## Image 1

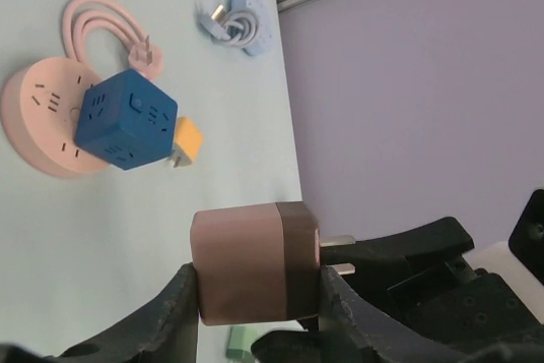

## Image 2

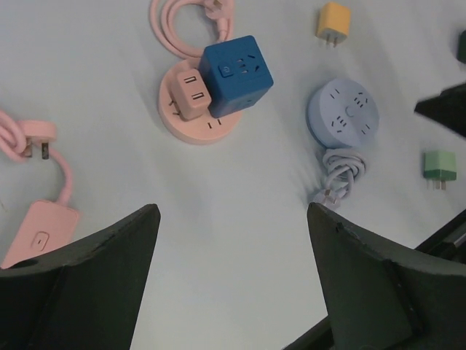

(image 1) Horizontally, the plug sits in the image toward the left.
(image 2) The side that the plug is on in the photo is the right.
